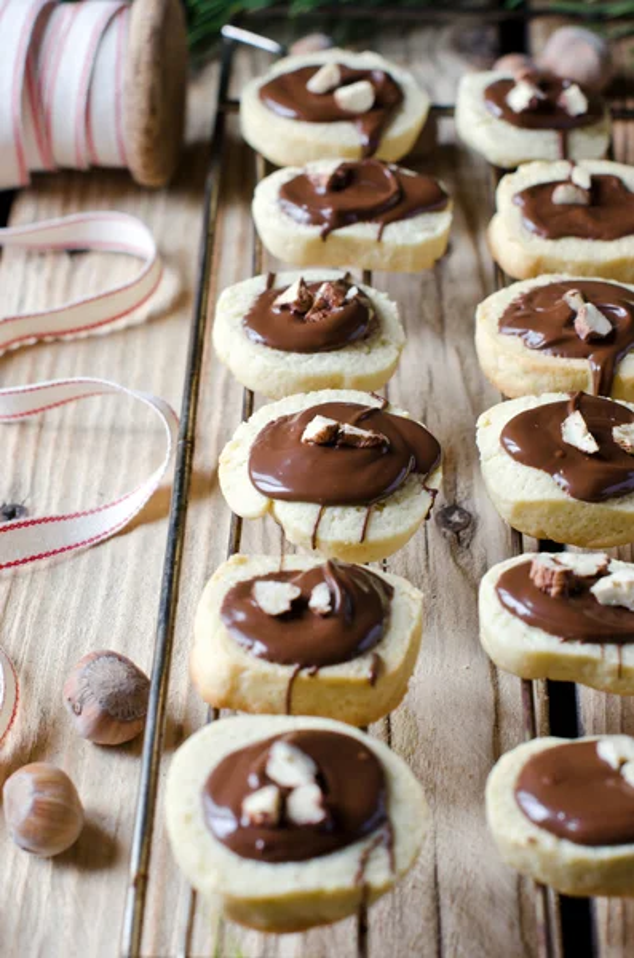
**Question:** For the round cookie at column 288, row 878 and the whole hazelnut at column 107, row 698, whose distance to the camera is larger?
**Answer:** the whole hazelnut

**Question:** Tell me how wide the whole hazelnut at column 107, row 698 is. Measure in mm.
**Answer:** 18 millimeters

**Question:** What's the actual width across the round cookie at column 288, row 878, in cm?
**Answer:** 4.7 centimeters

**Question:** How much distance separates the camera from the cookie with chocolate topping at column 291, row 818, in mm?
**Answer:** 322 millimeters

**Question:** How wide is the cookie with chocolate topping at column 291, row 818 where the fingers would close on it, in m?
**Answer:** 0.048 meters

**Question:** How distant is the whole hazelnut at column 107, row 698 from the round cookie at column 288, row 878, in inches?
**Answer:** 3.1 inches

